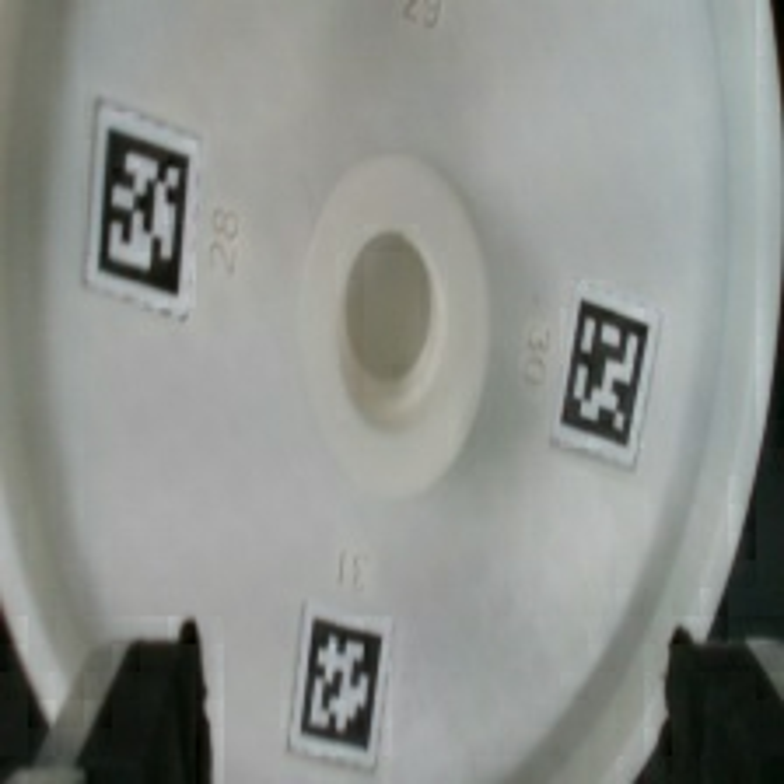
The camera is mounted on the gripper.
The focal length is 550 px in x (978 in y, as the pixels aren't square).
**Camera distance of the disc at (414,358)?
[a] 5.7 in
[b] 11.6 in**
[a] 5.7 in

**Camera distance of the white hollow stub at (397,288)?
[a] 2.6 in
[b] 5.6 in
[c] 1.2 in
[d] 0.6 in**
[b] 5.6 in

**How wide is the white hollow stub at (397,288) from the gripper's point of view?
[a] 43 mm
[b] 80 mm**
[a] 43 mm

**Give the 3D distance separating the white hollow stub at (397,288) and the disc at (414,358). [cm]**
1.1 cm

